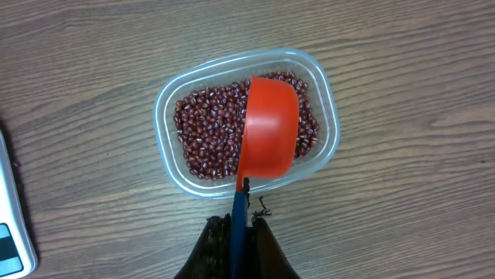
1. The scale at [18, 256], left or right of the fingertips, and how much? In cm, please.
left by 24.0
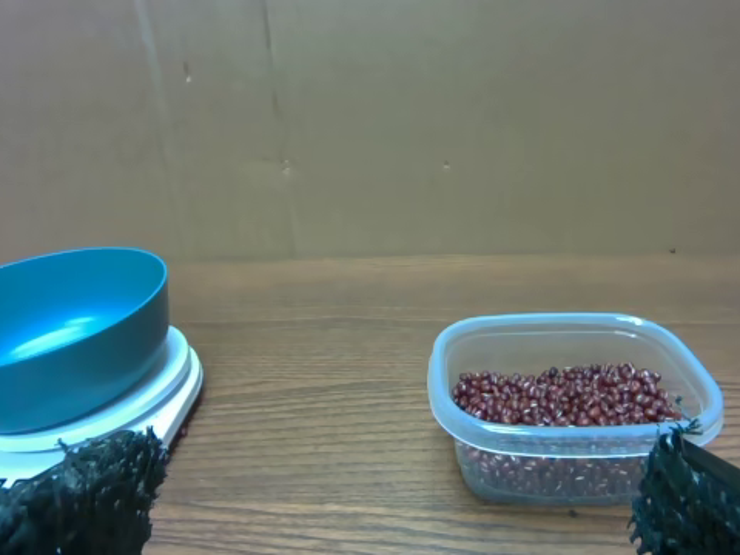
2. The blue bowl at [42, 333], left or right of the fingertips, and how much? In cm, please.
left by 29.4
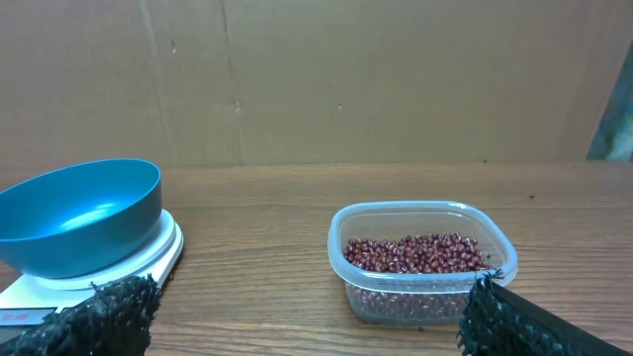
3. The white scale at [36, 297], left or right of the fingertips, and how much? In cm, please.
left by 27.3
